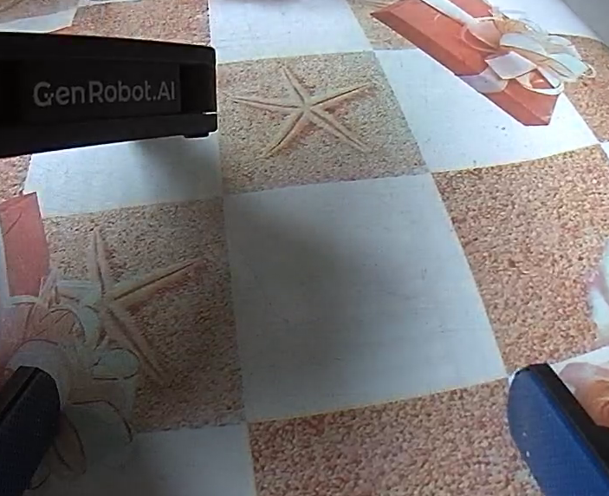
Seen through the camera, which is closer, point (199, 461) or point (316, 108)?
point (199, 461)

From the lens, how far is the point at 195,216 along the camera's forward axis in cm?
14.6

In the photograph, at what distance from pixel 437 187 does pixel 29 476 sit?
0.131m

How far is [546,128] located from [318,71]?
0.276ft

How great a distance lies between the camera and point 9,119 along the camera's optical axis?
70 mm

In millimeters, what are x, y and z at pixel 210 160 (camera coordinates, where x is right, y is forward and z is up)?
(-28, 159, 26)

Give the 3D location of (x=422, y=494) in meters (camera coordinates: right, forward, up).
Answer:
(0.025, 0.103, -0.052)

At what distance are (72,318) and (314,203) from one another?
0.073 m

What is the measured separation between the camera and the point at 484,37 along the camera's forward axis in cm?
20.1

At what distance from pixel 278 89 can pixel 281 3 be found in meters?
0.067

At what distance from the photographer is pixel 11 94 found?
69mm

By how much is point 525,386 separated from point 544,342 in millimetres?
23

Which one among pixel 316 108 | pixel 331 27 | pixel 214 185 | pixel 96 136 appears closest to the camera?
pixel 96 136

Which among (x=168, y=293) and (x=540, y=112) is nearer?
(x=168, y=293)

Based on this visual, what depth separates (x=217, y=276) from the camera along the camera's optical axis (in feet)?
0.442

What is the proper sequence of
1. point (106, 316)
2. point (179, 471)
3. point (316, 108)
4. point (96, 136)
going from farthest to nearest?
point (316, 108) → point (106, 316) → point (179, 471) → point (96, 136)

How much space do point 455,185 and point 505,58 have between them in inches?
3.01

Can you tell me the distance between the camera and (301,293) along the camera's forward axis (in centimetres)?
13.2

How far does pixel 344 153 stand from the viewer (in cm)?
16.1

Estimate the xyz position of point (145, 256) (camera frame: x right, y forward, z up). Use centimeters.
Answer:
(-4.2, 13.7, -0.2)

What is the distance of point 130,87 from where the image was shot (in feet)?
0.296

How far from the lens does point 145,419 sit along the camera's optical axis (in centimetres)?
11.2

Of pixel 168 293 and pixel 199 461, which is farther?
pixel 168 293
